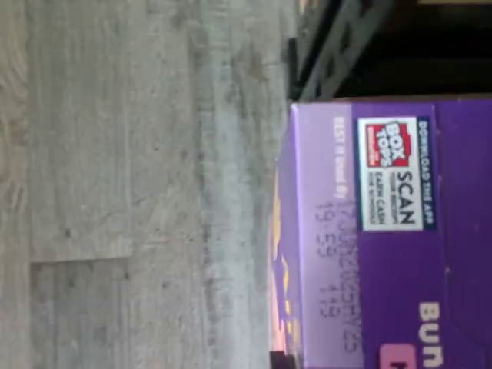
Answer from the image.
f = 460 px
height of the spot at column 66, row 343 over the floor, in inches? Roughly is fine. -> 0 inches.
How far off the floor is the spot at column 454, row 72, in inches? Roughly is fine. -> 5 inches.
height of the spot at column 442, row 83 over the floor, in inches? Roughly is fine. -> 5 inches.
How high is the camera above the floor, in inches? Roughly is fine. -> 16 inches.
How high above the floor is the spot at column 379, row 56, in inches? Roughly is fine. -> 5 inches.
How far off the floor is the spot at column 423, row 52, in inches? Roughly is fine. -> 5 inches.
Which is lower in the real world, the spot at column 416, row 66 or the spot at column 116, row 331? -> The spot at column 116, row 331.
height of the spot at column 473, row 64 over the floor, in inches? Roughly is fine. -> 5 inches.
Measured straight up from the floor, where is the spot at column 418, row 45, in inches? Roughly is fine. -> 5 inches.
